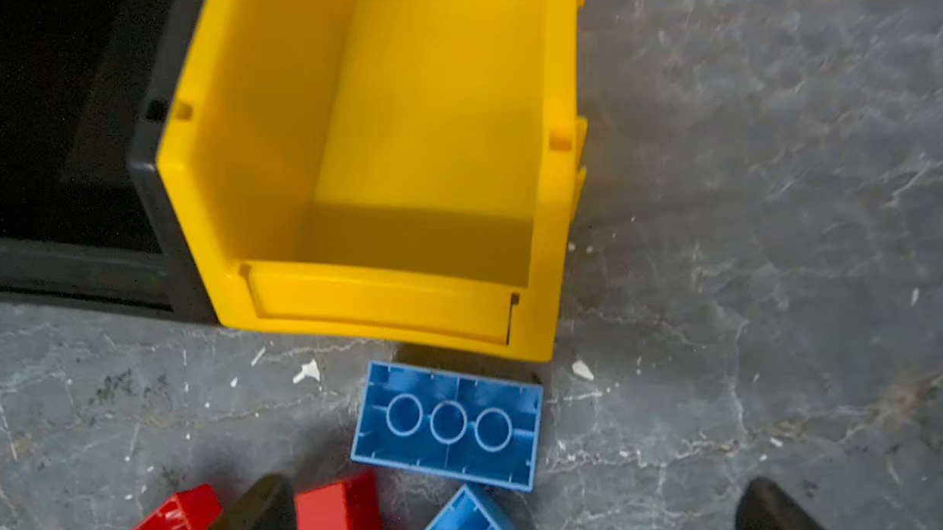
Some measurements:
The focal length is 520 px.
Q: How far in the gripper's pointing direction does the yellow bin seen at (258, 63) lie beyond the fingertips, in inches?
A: approx. 4.9 in
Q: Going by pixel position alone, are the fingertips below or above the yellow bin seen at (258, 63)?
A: below
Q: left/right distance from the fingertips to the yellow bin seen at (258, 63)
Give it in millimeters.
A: left by 90 mm
